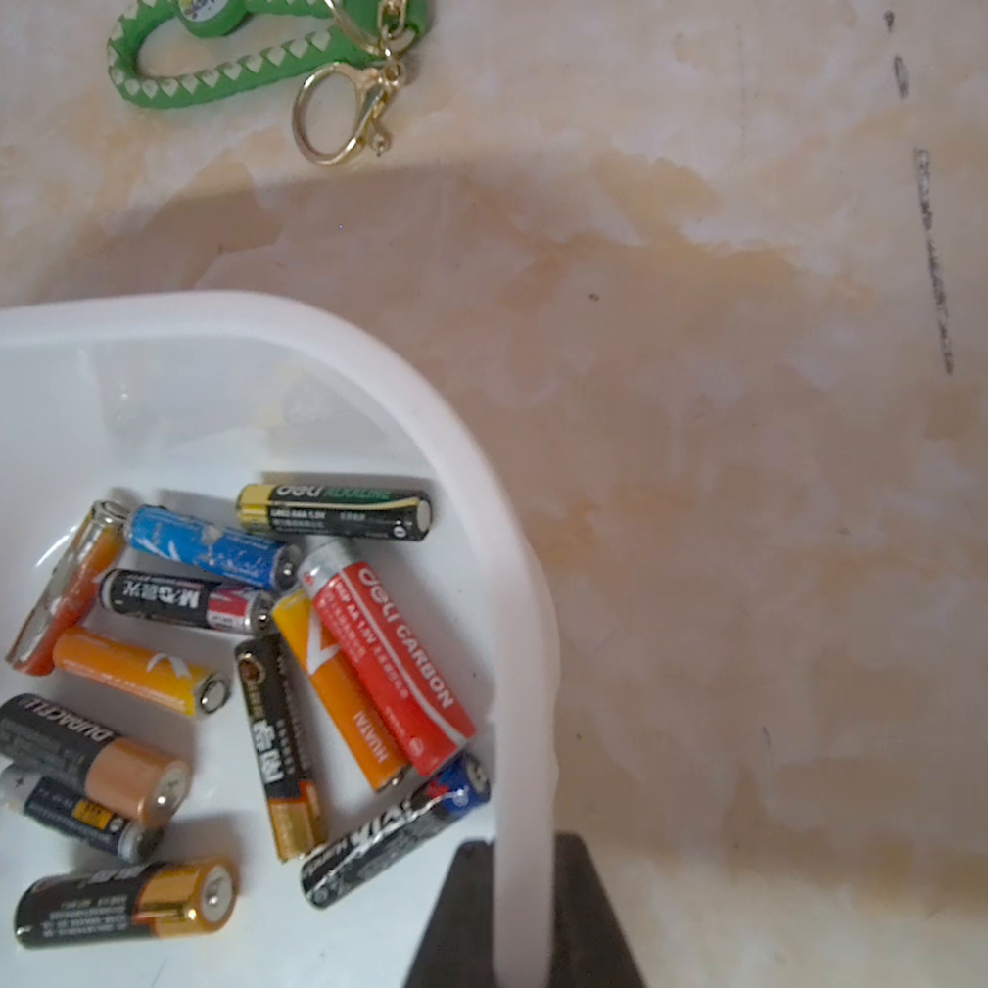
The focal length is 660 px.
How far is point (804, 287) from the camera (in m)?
0.133
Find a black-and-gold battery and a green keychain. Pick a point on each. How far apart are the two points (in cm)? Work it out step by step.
Black-and-gold battery: at (158, 898), depth ≈ 13.9 cm
Green keychain: at (380, 13), depth ≈ 15.6 cm
Gap across the image ≈ 19.2 cm
Depth gap = 15.6 - 13.9 = 1.7 cm
Straight-line distance = √(gap across the image² + depth gap²) = √(19.2² + 1.7²) = 19.3 cm
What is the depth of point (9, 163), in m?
0.196
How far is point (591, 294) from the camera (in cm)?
14.4
